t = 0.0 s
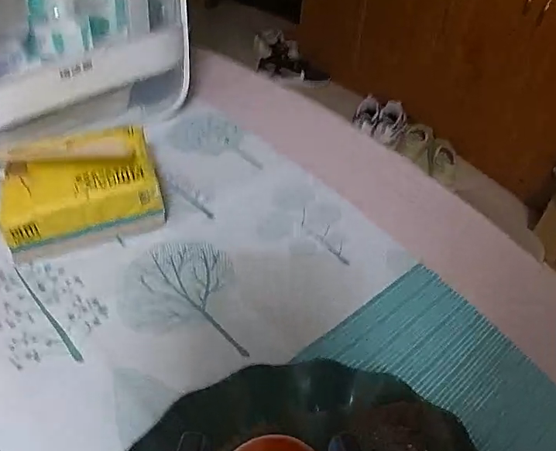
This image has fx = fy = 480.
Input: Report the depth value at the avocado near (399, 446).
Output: approximately 0.221m
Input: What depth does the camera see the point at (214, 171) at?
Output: approximately 0.454m
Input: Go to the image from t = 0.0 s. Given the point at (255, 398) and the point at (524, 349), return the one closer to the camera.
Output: the point at (255, 398)
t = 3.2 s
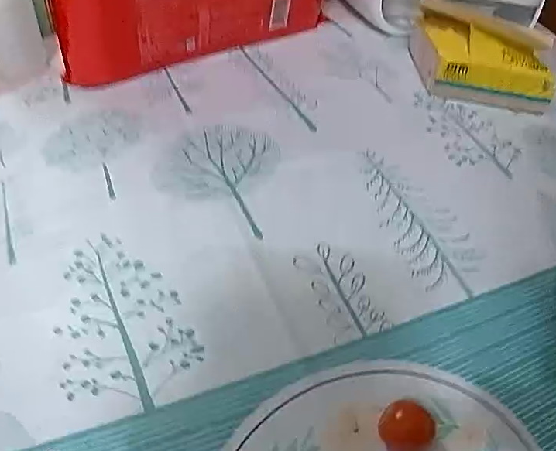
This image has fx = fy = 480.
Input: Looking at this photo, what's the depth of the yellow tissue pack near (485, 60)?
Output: approximately 0.406m
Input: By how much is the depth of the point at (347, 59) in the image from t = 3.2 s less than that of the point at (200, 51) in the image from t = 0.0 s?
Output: 0.190m
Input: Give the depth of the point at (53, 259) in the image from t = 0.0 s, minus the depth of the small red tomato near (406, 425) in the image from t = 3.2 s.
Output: 0.158m
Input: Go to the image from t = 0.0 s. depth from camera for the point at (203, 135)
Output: approximately 0.498m
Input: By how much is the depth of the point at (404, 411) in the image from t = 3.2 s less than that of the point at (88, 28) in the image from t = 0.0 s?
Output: 0.188m
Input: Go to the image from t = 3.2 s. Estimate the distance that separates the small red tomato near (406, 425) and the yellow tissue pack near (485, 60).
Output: approximately 0.353m
